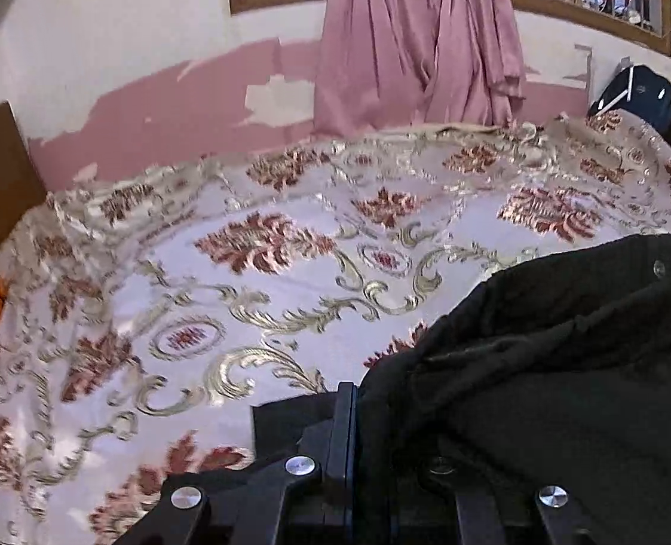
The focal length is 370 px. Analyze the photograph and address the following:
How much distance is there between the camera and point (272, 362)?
1.057ft

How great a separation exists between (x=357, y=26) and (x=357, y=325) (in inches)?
36.16

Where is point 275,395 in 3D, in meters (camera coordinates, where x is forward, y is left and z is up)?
(0.289, 0.050, -0.099)

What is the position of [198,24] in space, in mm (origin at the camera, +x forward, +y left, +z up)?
(881, 426, 756)

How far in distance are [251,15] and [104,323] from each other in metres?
0.936

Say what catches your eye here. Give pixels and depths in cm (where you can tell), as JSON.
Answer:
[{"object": "floral bedspread", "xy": [252, 273], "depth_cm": 43.9}, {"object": "black garment", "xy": [640, 392]}]

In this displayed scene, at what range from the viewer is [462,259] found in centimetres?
46.5

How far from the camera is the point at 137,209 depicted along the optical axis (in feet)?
2.660

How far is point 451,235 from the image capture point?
50.1cm

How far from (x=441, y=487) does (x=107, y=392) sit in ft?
1.160

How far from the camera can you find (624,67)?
93.0cm

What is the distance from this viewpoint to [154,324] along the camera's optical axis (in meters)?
0.369

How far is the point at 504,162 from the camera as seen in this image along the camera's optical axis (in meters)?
0.720

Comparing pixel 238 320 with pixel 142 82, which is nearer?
pixel 238 320

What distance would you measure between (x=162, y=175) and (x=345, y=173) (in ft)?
1.600

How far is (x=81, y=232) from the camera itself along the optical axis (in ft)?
2.672

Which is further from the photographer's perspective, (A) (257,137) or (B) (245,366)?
(A) (257,137)

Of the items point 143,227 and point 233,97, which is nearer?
point 143,227
